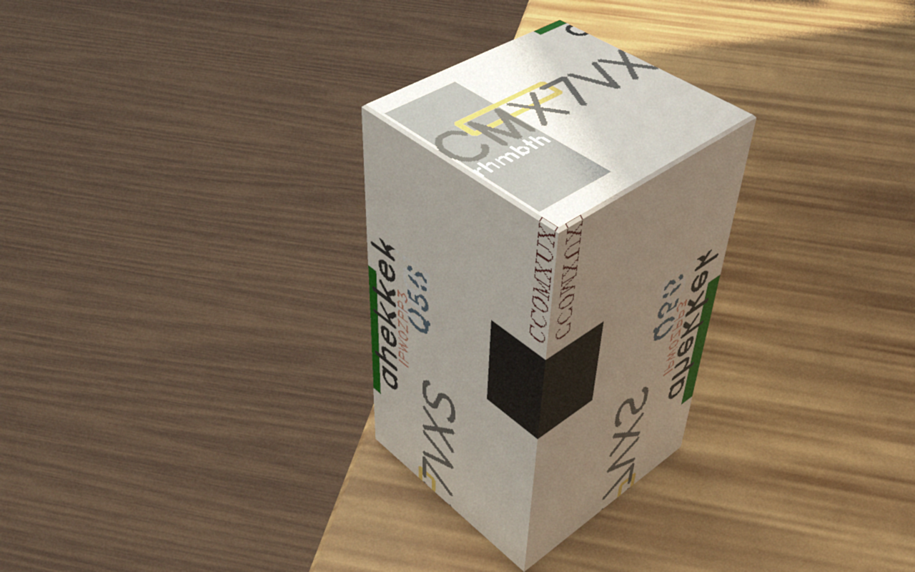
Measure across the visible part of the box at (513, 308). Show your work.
Real span ≈ 14.6 cm
Edges: (465, 519), (578, 28)
Span in pixels = √((578 - 465)² + (519 - 28)²) = 504 px
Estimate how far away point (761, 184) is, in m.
0.47
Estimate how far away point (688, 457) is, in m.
0.35
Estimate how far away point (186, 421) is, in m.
1.36
